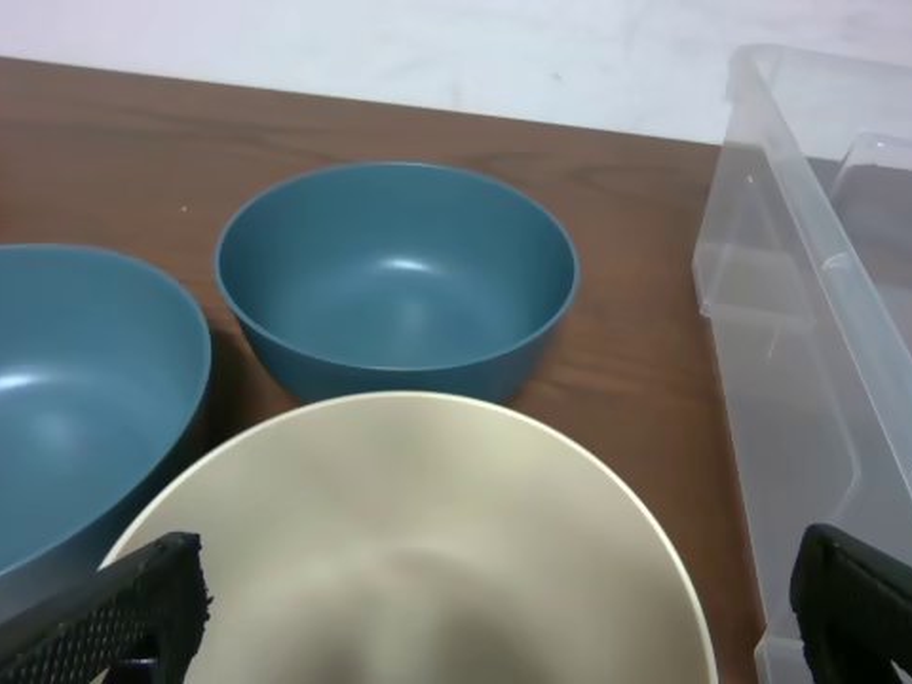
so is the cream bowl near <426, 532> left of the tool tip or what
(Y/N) Y.
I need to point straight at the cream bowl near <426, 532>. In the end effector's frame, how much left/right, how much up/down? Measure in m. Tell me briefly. You'd move 0.022 m to the left and 0.094 m down.
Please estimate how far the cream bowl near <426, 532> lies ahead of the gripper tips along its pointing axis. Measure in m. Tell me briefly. 0.107 m along the approach axis.
